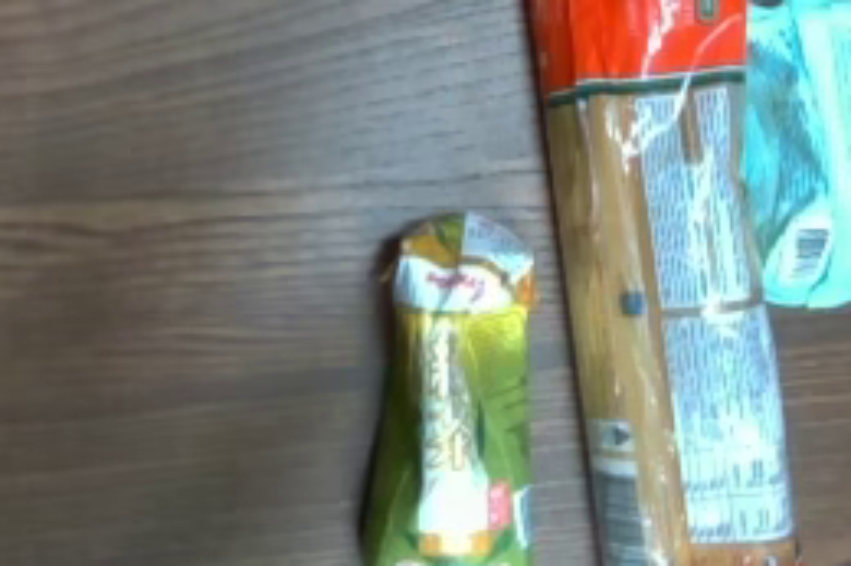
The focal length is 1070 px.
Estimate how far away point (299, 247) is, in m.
0.400
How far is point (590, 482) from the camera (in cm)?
41.2
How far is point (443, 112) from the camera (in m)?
0.409
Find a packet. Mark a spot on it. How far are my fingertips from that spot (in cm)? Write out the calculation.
Where the fingertips would meet: at (440, 549), depth ≈ 9.5 cm
Packet: at (636, 11), depth ≈ 37.1 cm
Ahead = object depth - fingertip depth = 37.1 - 9.5 = 27.6 cm
Right of the fingertips ≈ 6.6 cm
Down from the fingertips ≈ -9.0 cm
Distance = sqrt(ahead^2 + right^2 + down^2) = sqrt(27.6^2 + 6.6^2 + (-9.0)^2) = 29.8 cm
